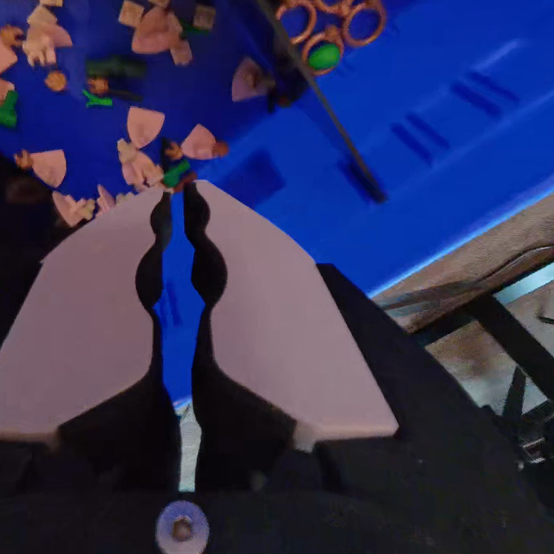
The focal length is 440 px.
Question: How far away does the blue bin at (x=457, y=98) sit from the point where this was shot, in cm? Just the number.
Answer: 16.2

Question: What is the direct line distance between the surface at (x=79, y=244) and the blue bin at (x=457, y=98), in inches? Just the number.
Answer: 5.4

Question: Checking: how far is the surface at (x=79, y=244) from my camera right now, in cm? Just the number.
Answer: 9.2

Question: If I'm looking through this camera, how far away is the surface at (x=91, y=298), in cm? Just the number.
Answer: 8.0

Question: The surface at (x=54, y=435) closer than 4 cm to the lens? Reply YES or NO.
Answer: NO.

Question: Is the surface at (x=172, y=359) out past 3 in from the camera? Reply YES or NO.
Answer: YES.

